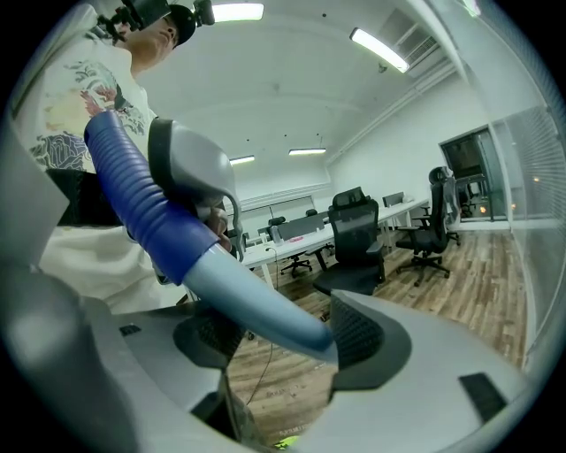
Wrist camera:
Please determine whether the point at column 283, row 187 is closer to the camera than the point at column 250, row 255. no
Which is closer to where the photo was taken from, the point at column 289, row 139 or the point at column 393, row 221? The point at column 393, row 221 sits closer.
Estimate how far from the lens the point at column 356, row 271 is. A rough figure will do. 1.2 metres or so.
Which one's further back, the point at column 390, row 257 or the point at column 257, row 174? Probably the point at column 257, row 174.
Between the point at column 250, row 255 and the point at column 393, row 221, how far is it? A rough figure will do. Somewhere around 4.4 metres.
